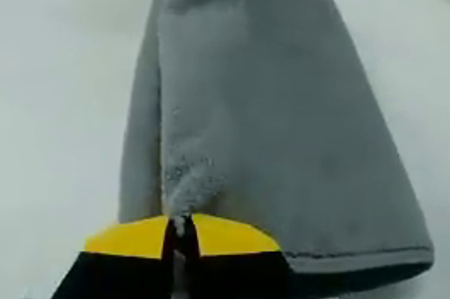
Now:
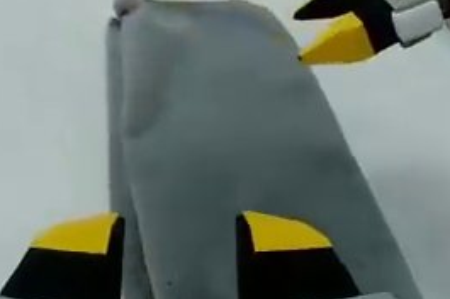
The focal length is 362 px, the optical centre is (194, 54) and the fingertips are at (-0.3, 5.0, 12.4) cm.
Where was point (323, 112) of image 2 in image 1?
[355, 72]
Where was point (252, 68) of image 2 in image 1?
[289, 17]
